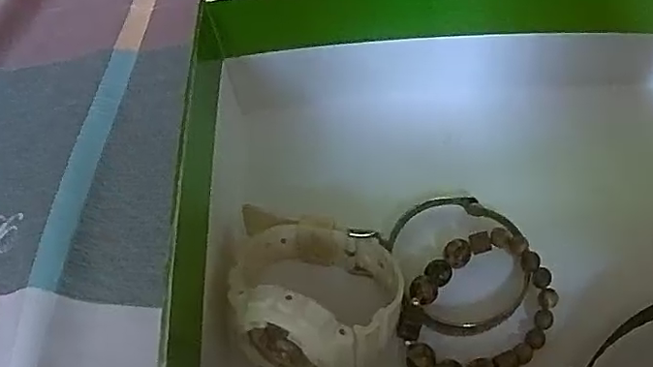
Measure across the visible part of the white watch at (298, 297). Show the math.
Physical span: about 6.0 cm
Edge pixels: (228, 279), (396, 324)
Span in pixels = sqrt((396 - 228)^2 + (324 - 279)^2) = 174 px
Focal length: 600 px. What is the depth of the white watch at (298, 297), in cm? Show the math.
Depth = focal length * physical span / span in pixels = 600 * 6.0 / 174 = 20.7 cm
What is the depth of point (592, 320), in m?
0.210
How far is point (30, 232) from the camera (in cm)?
27.7
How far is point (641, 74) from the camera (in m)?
0.247
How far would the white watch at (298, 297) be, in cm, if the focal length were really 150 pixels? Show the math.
Depth = focal length * physical span / span in pixels = 150 * 6.0 / 174 = 5.2 cm
